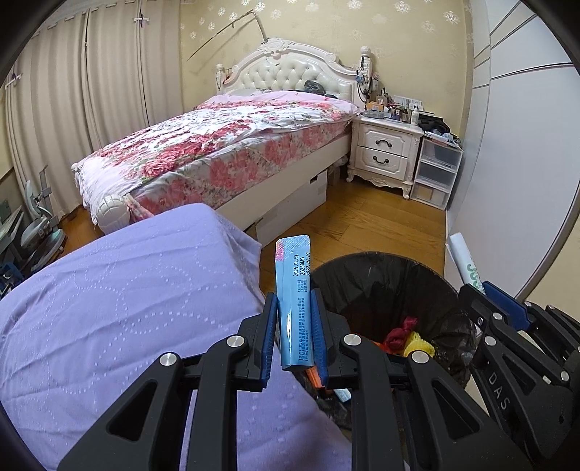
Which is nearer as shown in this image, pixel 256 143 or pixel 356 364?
pixel 356 364

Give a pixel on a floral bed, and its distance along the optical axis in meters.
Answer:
(224, 151), 0.677 meters

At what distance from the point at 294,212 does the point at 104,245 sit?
107.9 cm

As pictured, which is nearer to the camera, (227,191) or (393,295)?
(393,295)

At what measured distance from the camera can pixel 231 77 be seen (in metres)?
2.06

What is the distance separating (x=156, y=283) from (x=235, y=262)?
0.09 meters

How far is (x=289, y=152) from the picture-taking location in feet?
3.21

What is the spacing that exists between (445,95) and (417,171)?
0.79 meters

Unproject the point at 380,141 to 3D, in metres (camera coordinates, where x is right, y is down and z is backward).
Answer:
(0.640, -0.748, -1.413)

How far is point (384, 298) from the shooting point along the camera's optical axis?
33.4 centimetres

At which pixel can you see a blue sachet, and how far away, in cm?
(293, 300), 11.1 cm

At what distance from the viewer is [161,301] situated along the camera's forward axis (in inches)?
7.54

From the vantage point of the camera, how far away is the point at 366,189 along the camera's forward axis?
167.8 cm

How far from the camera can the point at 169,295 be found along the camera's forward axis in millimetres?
197

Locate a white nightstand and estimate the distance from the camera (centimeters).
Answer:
(384,151), 144.5 centimeters

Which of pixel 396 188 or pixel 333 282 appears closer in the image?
pixel 333 282

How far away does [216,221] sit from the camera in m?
0.30

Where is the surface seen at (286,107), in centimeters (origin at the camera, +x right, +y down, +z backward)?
(-4.1, -91.0, -128.5)

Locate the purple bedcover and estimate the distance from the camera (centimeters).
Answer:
[126, 308], 18.2 centimeters

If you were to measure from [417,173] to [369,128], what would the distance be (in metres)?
0.49

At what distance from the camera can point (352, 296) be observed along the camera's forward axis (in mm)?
325
